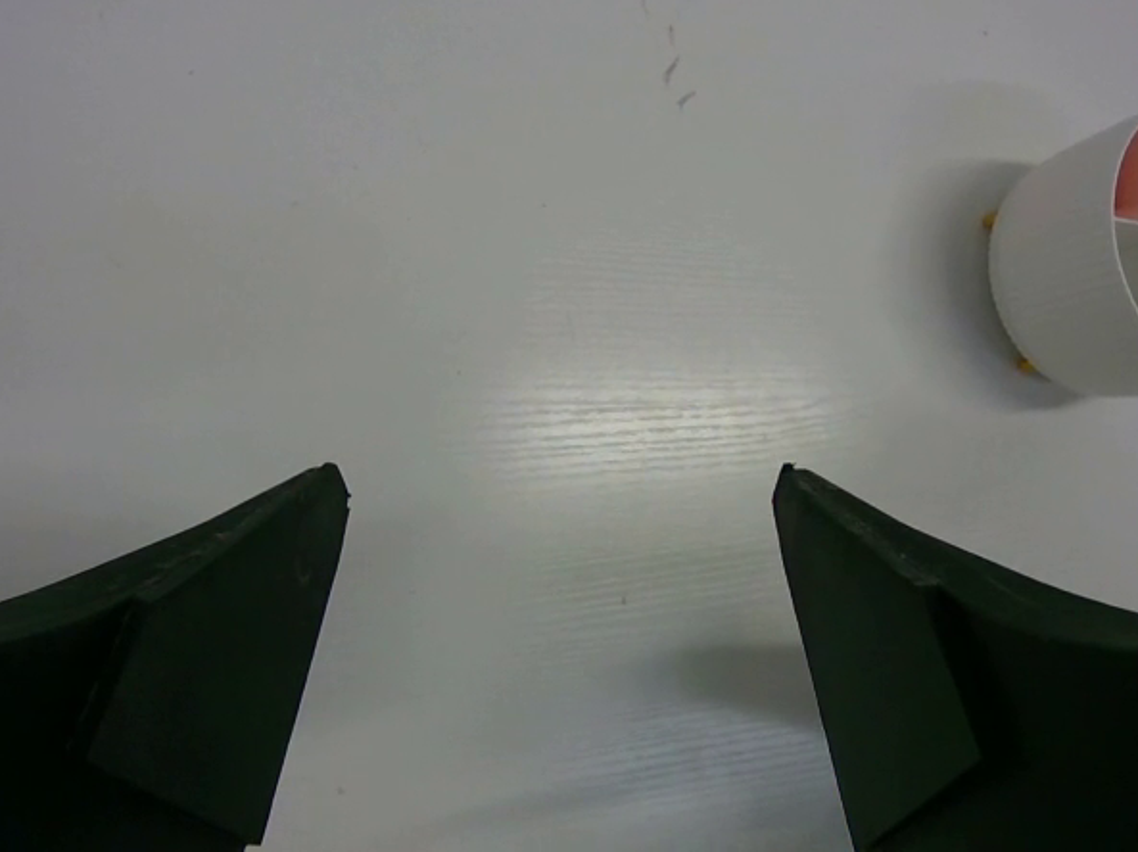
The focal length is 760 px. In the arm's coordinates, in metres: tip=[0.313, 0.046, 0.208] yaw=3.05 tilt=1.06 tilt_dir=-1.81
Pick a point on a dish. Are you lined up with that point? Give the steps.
Dish: pixel (1071, 277)
Spot straight below the gripper: (461, 504)
Gap right in the picture ≈ 0.285 m
Gap up in the picture ≈ 0.108 m
Picture right, in the arm's axes = (cos(yaw), sin(yaw)) = (cos(3.05), sin(3.05)) = (-0.996, 0.091)
Picture up, in the arm's axes = (-sin(yaw), cos(yaw)) = (-0.091, -0.996)
Move = gap right × picture right + gap up × picture up = 0.285 × (-0.996, 0.091) + 0.108 × (-0.091, -0.996) = (-0.294, -0.082) m
Target = tip + move = (0.313, 0.046) + (-0.294, -0.082) = (0.019, -0.036) m
Length of the move = √((-0.294)² + (-0.082)²) = 0.305 m
Lined up (within 0.02 m)? 0.305 ≥ 0.02, so no
